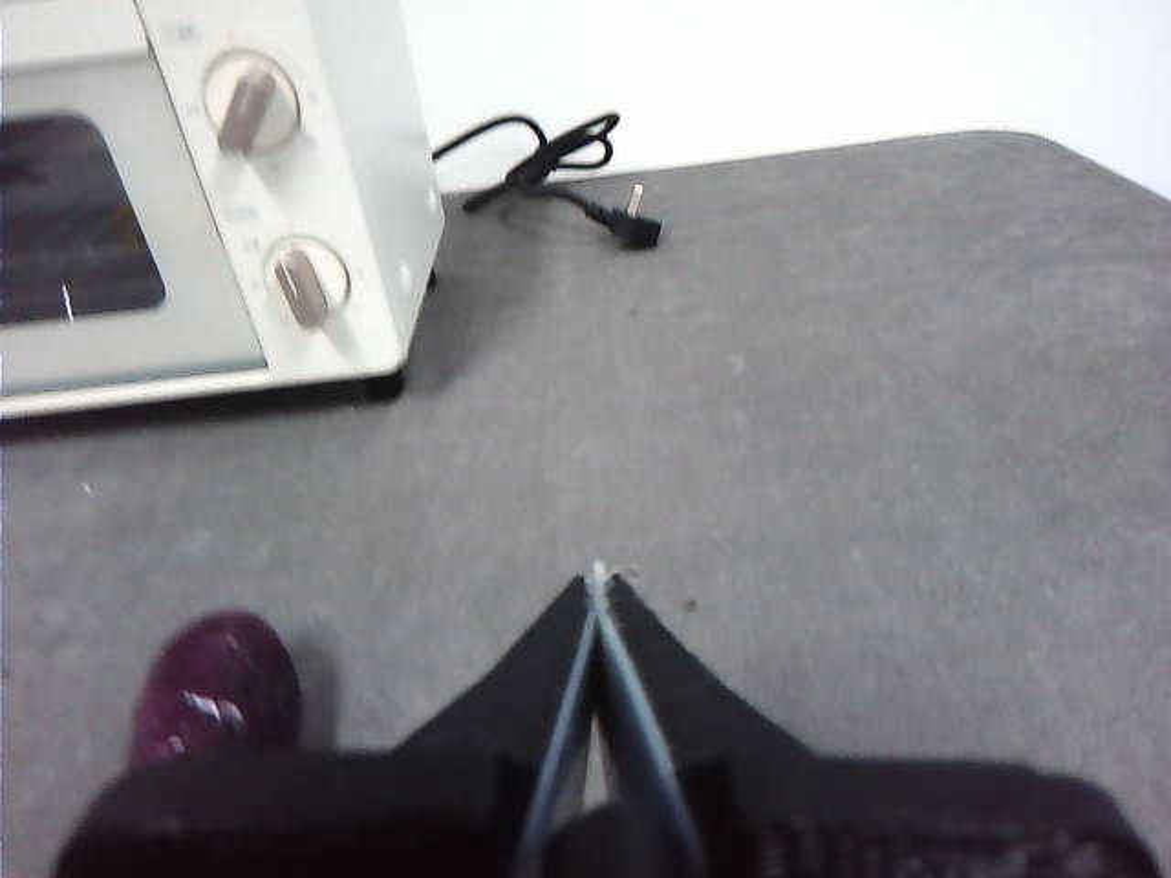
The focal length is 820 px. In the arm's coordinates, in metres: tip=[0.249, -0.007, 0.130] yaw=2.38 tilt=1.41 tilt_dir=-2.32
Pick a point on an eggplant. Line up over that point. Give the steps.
Eggplant: at (218, 688)
Where the gripper would land: below the picture
Offset right in the picture ≈ -0.114 m
Offset up in the picture ≈ 0.066 m
Picture right, in the arm's axes = (cos(yaw), sin(yaw)) = (cos(2.38), sin(2.38)) = (-0.724, 0.690)
Picture up, in the arm's axes = (-sin(yaw), cos(yaw)) = (-0.690, -0.724)
Move = offset right × picture right + offset up × picture up = -0.114 × (-0.724, 0.690) + 0.066 × (-0.690, -0.724) = (0.037, -0.126) m
Target = tip + move = (0.249, -0.007) + (0.037, -0.126) = (0.286, -0.133) m
Distance to move = √(0.037² + (-0.126)²) = 0.131 m
Lined up to begin with (within 0.02 m)? 0.131 ≥ 0.02, so no
